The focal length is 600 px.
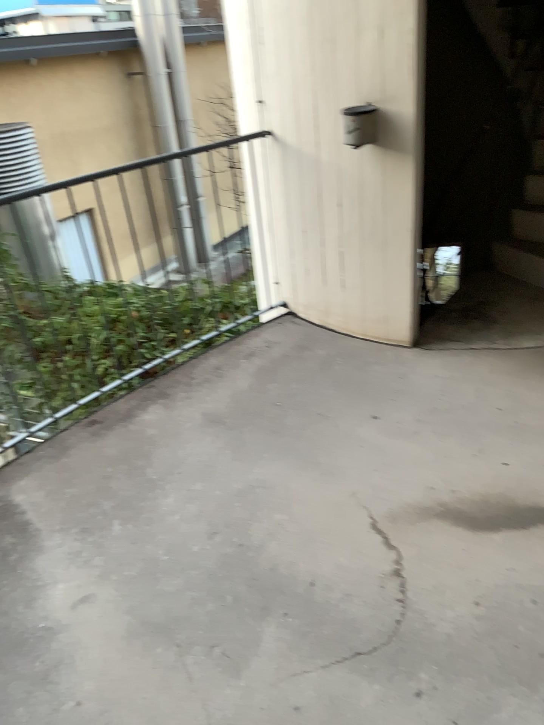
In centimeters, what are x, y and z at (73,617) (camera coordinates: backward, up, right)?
(-178, -77, -58)

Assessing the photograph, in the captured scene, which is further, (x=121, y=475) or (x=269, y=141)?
(x=269, y=141)

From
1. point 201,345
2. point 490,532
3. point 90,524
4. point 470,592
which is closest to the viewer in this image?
point 470,592

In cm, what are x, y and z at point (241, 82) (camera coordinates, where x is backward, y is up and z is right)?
(-321, 145, -16)

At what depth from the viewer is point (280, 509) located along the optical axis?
2123 millimetres

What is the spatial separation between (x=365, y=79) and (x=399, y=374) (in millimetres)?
1323

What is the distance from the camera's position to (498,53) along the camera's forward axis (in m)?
3.91

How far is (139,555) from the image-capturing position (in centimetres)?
198

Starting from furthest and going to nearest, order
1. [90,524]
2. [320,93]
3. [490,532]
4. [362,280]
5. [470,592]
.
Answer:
[362,280]
[320,93]
[90,524]
[490,532]
[470,592]

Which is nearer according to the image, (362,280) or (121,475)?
(121,475)

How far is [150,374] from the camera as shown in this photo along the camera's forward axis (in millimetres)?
3066

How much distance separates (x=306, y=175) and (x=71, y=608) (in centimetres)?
219

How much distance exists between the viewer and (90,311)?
112 inches

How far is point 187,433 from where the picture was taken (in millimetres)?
2578

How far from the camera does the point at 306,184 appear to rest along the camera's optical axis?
305cm

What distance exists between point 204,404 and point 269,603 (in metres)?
1.15

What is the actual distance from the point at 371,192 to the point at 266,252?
84cm

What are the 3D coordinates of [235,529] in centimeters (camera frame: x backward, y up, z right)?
(-205, -59, -12)

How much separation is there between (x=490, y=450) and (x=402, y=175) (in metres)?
1.27

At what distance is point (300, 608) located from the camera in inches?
68.7

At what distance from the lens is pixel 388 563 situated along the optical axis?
1.86m

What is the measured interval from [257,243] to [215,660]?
236 cm

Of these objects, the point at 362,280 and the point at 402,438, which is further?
the point at 362,280
